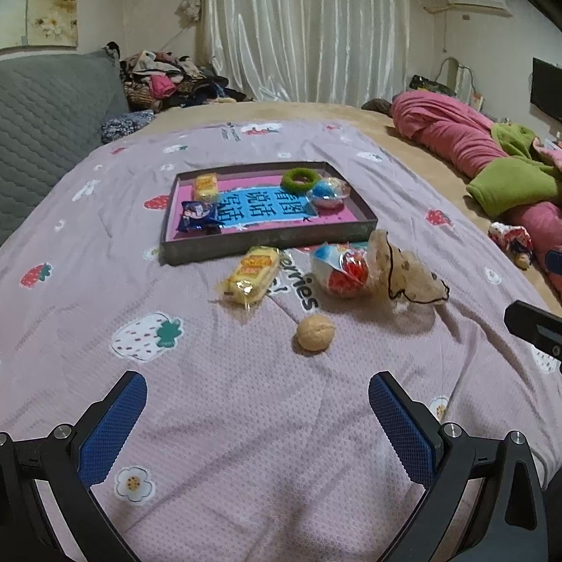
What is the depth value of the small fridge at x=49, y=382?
Not visible
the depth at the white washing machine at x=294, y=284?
Not in this picture
Find the true width of the yellow snack pack at x=253, y=273.
45mm
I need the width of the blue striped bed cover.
No blue striped bed cover visible
Jaw opening for the walnut?
35mm
Locate a pink strawberry sheet and estimate the distance from the camera (mm).
x=220, y=389, 216mm
